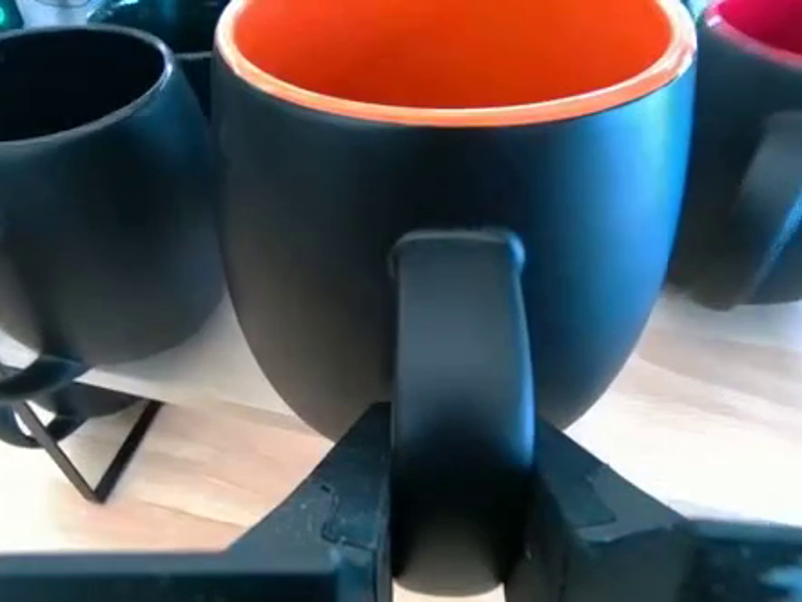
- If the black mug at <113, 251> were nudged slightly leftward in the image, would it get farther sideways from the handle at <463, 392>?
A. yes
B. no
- A
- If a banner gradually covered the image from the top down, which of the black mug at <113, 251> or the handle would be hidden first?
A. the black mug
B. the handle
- A
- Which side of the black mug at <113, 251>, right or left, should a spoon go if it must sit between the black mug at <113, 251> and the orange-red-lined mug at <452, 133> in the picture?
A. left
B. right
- B
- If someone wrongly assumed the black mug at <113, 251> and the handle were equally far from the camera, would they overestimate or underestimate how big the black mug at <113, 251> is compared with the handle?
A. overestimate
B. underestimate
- B
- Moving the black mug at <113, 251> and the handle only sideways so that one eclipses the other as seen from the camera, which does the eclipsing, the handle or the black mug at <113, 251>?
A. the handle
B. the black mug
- A
